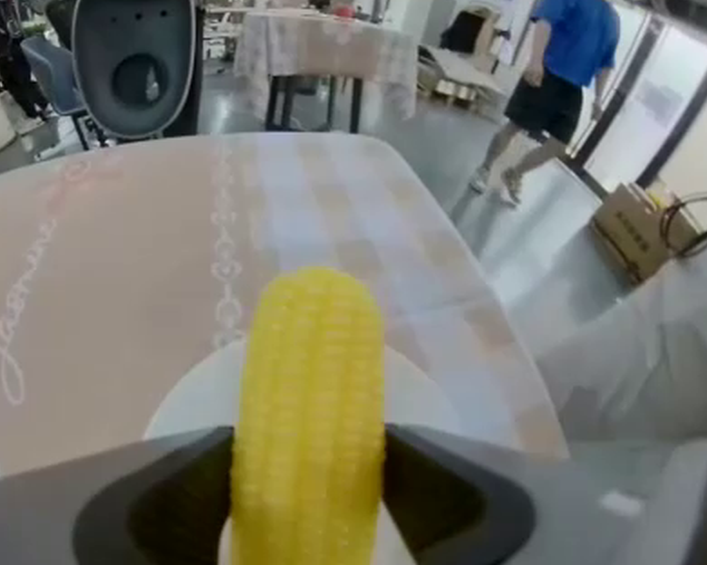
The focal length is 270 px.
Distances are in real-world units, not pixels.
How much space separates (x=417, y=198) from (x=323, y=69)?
1159 millimetres

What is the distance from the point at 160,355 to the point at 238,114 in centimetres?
236.9

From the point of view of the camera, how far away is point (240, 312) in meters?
0.141

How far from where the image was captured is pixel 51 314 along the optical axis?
4.06 inches

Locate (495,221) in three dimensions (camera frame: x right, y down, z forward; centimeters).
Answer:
(96.4, -40.7, 178.3)

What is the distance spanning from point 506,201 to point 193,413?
239.8cm

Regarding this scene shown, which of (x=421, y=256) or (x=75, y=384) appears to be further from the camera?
(x=421, y=256)

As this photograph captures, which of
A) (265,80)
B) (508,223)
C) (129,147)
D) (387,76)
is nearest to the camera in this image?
(129,147)

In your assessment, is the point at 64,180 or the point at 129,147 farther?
the point at 129,147

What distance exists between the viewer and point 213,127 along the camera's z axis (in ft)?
5.459

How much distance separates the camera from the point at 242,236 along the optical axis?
6.83 inches

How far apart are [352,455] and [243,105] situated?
2.655m

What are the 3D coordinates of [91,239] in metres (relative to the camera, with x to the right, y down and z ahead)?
(-0.185, -0.034, 0.140)

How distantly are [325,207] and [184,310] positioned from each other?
13.0 cm

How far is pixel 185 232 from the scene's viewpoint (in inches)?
6.46

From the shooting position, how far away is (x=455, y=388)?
0.480ft

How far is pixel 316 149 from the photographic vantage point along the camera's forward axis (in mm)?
260

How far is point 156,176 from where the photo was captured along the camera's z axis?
0.192 m

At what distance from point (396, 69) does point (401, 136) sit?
113.8 cm

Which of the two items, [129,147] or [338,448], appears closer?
[338,448]

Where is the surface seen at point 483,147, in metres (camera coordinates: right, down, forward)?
(1.369, -1.382, 2.635)

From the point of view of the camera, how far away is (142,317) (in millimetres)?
122

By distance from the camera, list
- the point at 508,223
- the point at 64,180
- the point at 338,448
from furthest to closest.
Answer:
the point at 508,223 > the point at 64,180 > the point at 338,448
